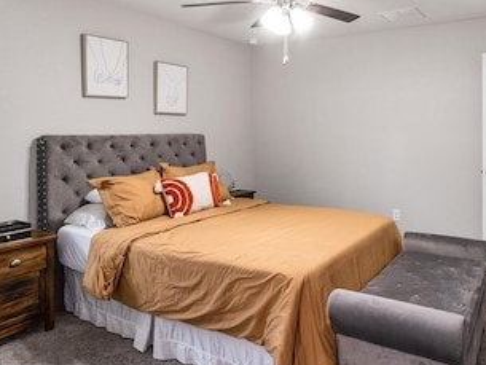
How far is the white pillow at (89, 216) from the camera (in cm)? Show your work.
Edge pixels: (63, 222), (109, 222)
Actual size ≈ 34.7 cm
Size in pixels = 109 − 63 = 46 px
Focal length ≈ 420 px
Distance from the camera = focal length × actual size ÷ size in pixels = 420 × 34.7 ÷ 46 = 316.8 cm
